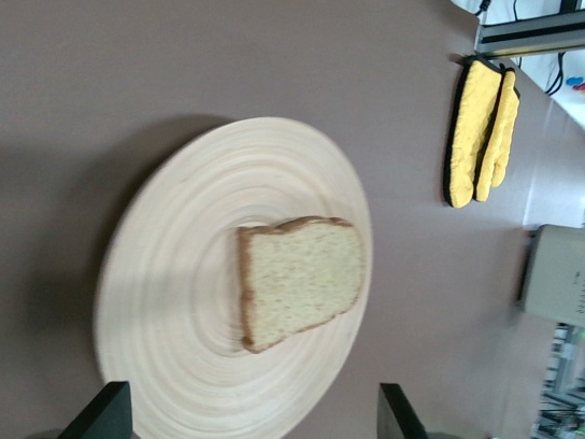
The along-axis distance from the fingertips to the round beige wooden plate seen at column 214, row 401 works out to 20.2 cm.
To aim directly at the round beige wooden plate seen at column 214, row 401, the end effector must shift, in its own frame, down.
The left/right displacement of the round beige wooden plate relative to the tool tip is 5.0 cm left.
